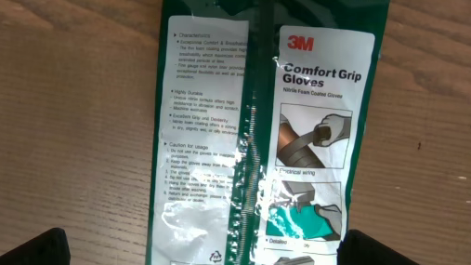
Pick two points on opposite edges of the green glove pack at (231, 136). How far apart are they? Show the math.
Physical size ≈ 13.4 cm
Edge pixels: (155, 132), (360, 145)
Apparent size = √((360 - 155)² + (145 - 132)²) = 205 px
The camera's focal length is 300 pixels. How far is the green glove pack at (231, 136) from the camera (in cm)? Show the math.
Distance = focal length · physical size / apparent size = 300 · 13.4 / 205 = 19.6 cm
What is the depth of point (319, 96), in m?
0.185
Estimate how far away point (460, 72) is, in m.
0.197
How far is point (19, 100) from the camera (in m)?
0.202
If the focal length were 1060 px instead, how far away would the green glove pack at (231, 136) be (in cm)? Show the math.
Distance = focal length · physical size / apparent size = 1060 · 13.4 / 205 = 69.3 cm
